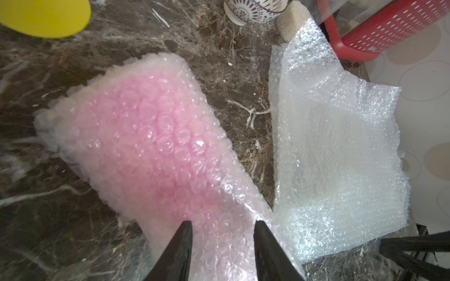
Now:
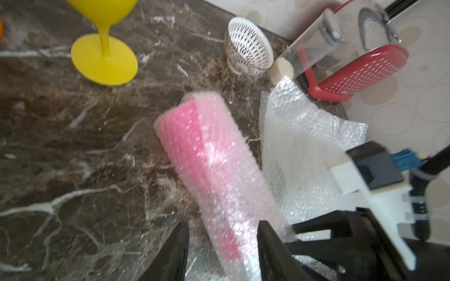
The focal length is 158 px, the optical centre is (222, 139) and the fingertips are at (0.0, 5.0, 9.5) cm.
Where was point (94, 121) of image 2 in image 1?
[24, 93]
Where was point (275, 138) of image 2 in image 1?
[288, 110]
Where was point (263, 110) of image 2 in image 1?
[274, 73]
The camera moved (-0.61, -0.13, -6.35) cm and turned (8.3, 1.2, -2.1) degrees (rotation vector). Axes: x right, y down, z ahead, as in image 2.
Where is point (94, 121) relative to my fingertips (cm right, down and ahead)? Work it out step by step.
Match in image 1: (24, 93)
Lens distortion: small
With the camera's turn undone = (24, 93) rotated by (-8.3, -1.2, 2.1) degrees = (24, 109)
Disparity in x = 24 - 94 = -70 px
Pixels from centre = 24 - 222 = -198 px
Depth = (focal length × move right - pixels from centre × move ahead) / disparity = (158 × (-0.61) - (-198) × (-6.35)) / (-70) = (-96.38 - 1257.3) / (-70) = -1353.68 / (-70) = 19.3 cm
Right of the camera = (x - centre x) × depth / focal length = (94 - 222) × 19.3 / 158 = -15.6 cm
Down from the camera = (y - centre y) × depth / focal length = (121 - 139) × 19.3 / 158 = -2.2 cm
From the fingertips = (right, down, depth) - fingertips = (-15.6, -2.2, 19.3) - (0.0, 5.0, 9.5) = (-15.6, -7.2, 9.8) cm
Between the fingers? no
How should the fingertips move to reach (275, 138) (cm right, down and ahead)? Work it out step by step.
Match in image 1: (288, 110)
Lens distortion: small
With the camera's turn undone = (288, 110) rotated by (-8.3, -1.2, 2.1) degrees = (284, 136)
Disparity in x = 284 - 275 = 9 px, too small to triangulate
Estimated depth ≈ 32.3 cm
Right of the camera ≈ 10.7 cm
Down from the camera ≈ -0.3 cm
From the fingertips = (right, down, depth) - fingertips = (10.7, -0.3, 32.3) - (0.0, 5.0, 9.5) = (10.7, -5.3, 22.8) cm
Between the fingers? no
